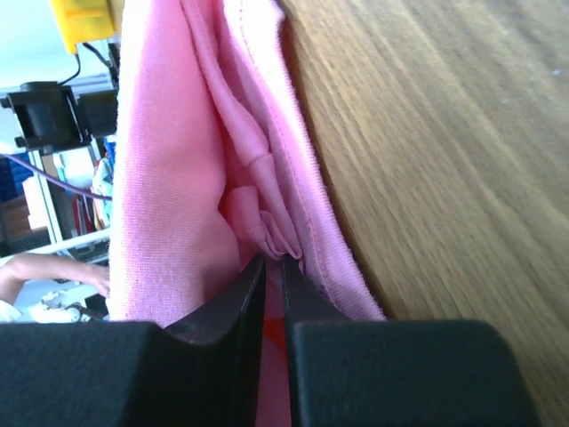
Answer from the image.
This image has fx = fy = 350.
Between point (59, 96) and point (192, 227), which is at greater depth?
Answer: point (59, 96)
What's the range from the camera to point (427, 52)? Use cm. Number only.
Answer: 6.3
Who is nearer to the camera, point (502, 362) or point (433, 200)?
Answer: point (502, 362)
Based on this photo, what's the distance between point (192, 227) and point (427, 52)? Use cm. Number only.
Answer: 8.2
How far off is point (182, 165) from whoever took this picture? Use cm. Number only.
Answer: 11.3
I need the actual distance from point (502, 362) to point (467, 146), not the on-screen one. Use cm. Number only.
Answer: 4.2
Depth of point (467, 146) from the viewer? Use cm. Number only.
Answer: 6.2
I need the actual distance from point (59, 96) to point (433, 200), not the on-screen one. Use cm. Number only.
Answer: 47.0
